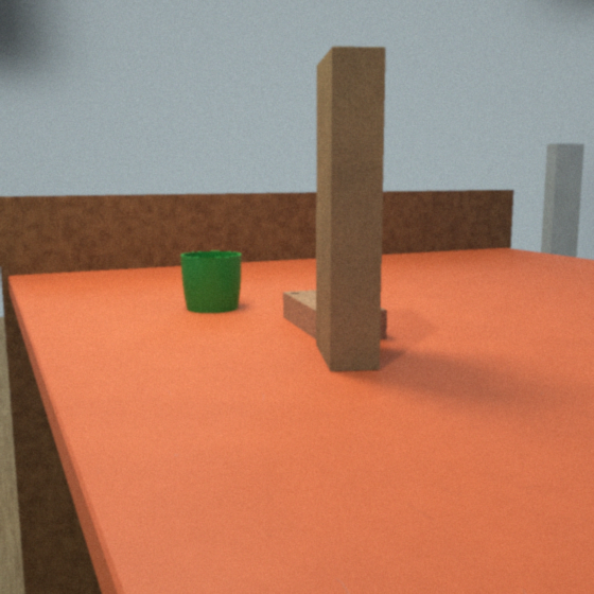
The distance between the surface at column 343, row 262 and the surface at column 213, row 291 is 27.8 cm.
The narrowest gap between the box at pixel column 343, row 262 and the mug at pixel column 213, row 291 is 18.2 cm.
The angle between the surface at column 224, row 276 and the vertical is 2°.
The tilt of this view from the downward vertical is 80°.
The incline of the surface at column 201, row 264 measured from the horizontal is 90°.
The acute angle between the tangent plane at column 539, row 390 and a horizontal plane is 0°.
